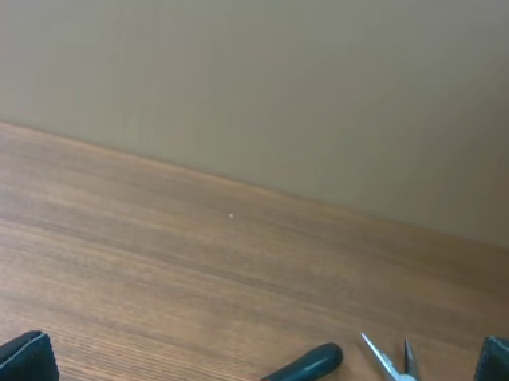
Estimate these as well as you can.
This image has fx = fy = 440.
Measure the gap from the fingertips to the red-and-black screwdriver at (x=289, y=374). I need it in centimeters. Return JSON. Answer: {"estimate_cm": 24.2}
